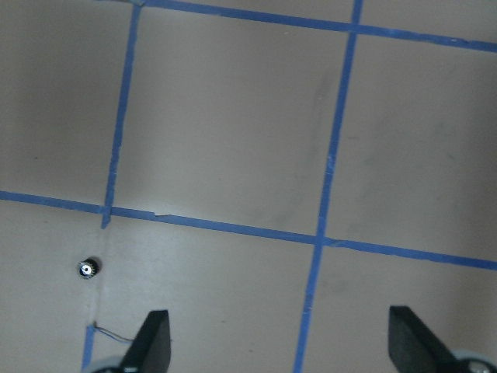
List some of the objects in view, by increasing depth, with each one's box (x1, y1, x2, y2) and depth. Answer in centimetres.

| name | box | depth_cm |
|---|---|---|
| blue tape | [144, 0, 497, 53] | 39.7 |
| blue tape | [293, 0, 363, 373] | 40.1 |
| blue tape | [326, 239, 497, 270] | 40.7 |
| blue tape | [102, 5, 141, 228] | 40.9 |
| blue tape | [112, 207, 315, 244] | 41.3 |
| blue tape | [0, 190, 103, 214] | 41.8 |
| blue tape | [82, 325, 95, 371] | 42.5 |

